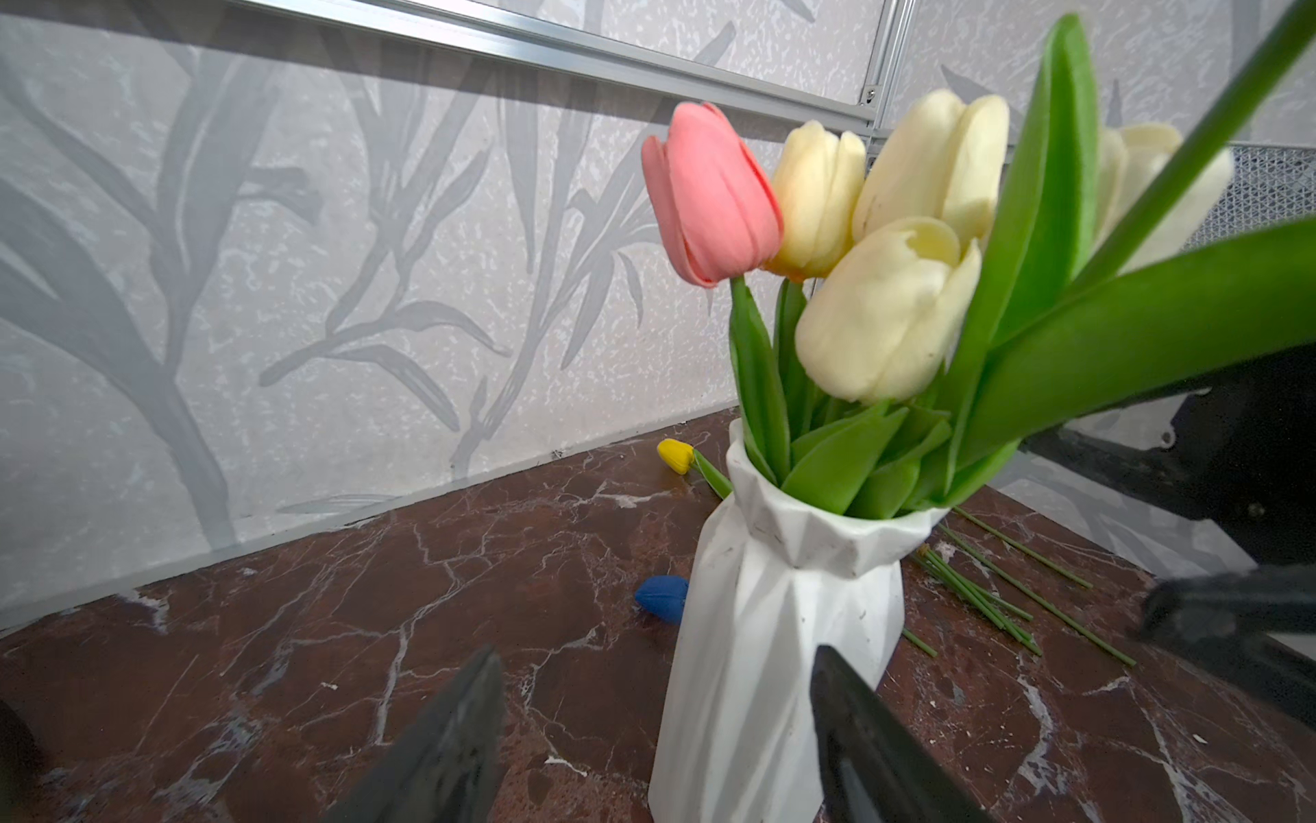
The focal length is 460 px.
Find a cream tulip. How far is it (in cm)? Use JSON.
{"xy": [884, 315], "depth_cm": 11.3}
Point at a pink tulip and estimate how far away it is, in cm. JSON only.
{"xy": [710, 190], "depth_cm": 11.7}
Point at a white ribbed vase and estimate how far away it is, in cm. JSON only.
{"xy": [797, 570], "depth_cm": 14.4}
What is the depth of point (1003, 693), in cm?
35.9
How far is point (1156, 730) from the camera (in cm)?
34.6
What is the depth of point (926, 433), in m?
0.116
